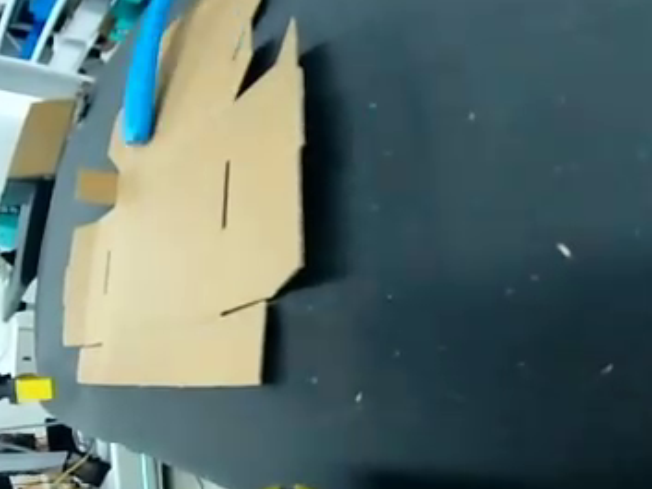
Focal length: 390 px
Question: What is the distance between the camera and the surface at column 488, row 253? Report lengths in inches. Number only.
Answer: 4.6

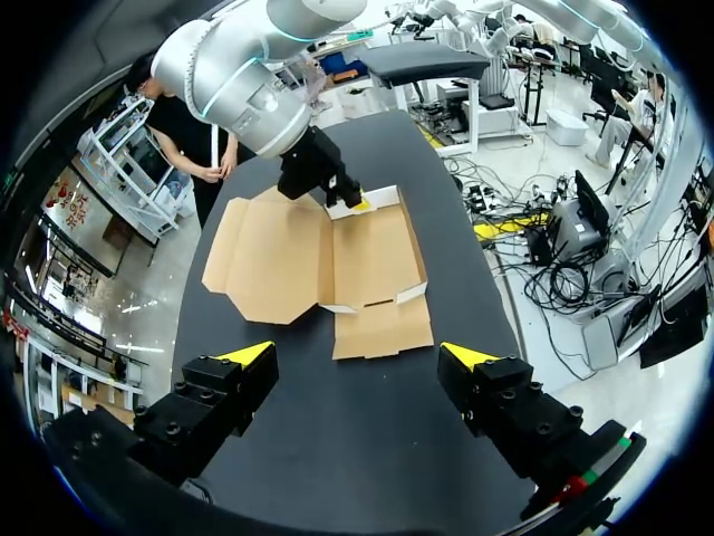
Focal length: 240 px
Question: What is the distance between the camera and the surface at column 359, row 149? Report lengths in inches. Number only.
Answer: 22.0

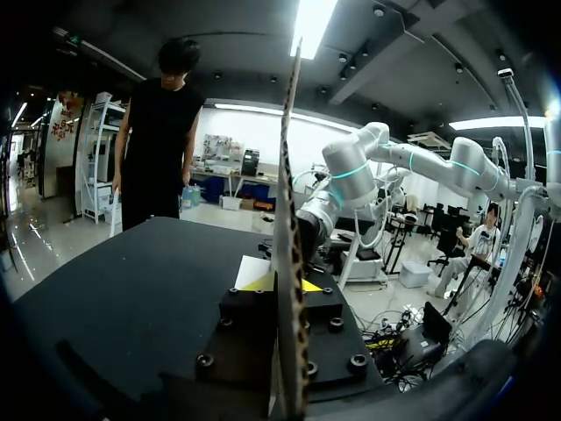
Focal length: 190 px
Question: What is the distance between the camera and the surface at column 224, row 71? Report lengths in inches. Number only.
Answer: 140.6

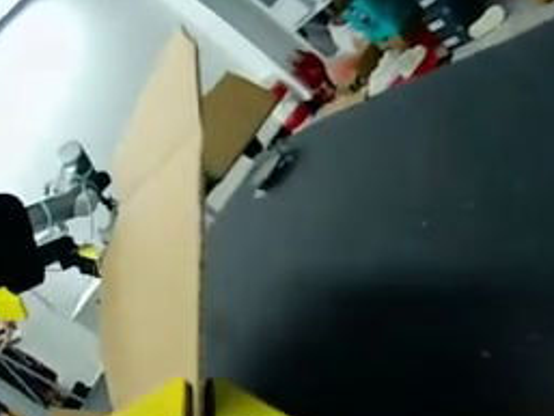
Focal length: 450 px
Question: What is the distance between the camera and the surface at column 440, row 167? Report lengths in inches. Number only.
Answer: 14.6

